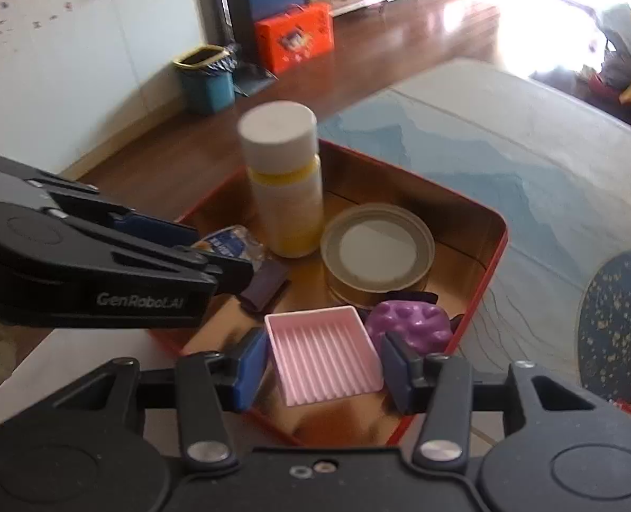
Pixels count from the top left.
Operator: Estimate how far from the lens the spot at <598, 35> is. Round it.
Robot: 6 ft
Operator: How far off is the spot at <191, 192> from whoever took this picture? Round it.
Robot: 5 ft
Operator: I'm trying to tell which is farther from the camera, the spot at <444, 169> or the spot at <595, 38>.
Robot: The spot at <595, 38>
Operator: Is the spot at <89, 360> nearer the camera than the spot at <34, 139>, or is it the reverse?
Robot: The spot at <89, 360>
